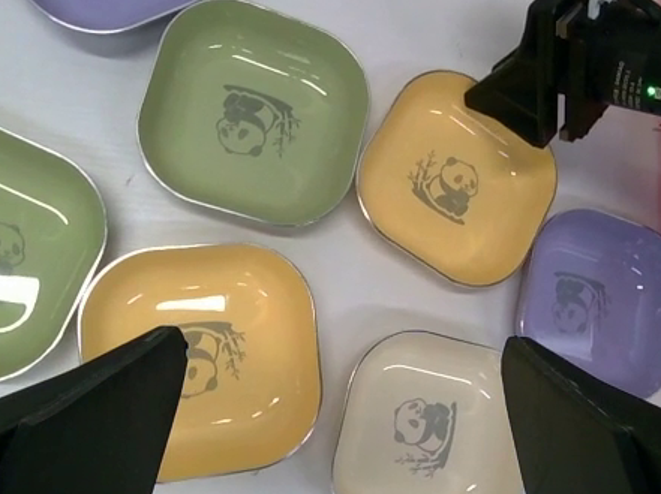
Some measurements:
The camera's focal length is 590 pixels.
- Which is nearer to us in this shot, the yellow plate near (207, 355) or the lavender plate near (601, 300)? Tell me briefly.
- The yellow plate, by the look of it.
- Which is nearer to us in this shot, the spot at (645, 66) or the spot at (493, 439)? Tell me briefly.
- The spot at (645, 66), by the look of it.
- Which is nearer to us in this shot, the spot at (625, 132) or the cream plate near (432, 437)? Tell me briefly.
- The cream plate near (432, 437), by the look of it.
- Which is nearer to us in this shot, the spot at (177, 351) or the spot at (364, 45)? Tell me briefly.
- The spot at (177, 351), by the look of it.
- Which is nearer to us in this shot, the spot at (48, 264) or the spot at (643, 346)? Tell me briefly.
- The spot at (48, 264), by the look of it.
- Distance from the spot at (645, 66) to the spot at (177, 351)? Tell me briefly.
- Estimated: 30.3 cm.
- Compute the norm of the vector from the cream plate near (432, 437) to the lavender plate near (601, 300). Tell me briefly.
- It's about 18.6 cm.
